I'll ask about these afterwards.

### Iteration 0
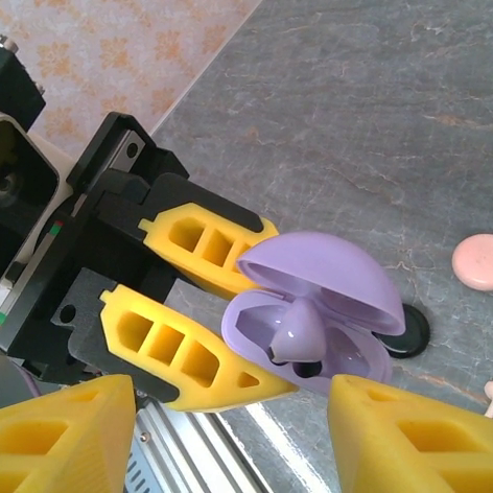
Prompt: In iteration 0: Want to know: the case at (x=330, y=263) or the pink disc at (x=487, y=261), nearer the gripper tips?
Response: the case


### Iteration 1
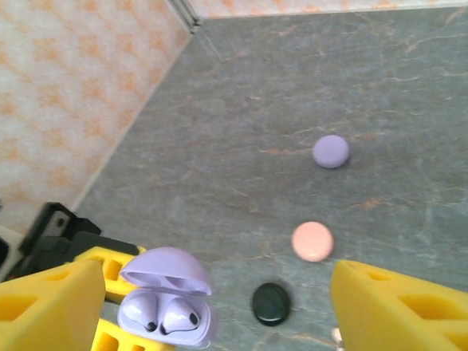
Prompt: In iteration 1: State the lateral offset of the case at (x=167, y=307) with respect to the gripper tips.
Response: left: 2.3 centimeters

